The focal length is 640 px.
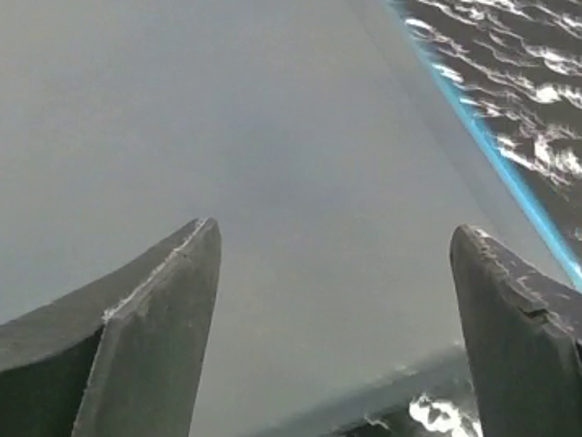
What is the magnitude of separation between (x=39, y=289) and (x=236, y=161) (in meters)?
0.107

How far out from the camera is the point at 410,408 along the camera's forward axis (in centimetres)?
56.8

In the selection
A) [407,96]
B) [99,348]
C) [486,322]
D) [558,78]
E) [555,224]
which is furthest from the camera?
[558,78]

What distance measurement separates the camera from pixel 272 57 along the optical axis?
14.11 inches

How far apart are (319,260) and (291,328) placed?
0.109 feet

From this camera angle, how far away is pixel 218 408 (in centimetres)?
25.6

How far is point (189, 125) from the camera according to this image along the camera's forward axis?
0.340m

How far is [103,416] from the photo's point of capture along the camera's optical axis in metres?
0.088

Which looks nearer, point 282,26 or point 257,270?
point 257,270

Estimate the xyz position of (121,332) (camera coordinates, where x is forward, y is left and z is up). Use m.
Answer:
(0.093, 0.024, -0.016)

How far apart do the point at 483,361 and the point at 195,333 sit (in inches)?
2.43

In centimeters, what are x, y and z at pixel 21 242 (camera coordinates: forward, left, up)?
(31.4, 12.7, -1.1)

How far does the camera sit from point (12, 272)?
1.004ft

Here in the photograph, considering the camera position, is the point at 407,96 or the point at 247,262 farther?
the point at 407,96

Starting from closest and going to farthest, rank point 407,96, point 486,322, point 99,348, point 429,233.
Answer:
point 99,348
point 486,322
point 429,233
point 407,96

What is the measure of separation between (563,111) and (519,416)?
68.2 cm

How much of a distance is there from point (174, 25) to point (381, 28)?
127 mm

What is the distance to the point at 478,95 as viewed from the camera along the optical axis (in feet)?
2.375

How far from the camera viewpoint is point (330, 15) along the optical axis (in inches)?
14.56

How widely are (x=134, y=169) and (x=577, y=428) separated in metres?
0.285

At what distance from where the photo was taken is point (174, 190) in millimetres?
318

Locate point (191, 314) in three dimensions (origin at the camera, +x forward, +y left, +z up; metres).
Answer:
(0.137, 0.021, -0.020)

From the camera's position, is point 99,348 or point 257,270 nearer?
point 99,348
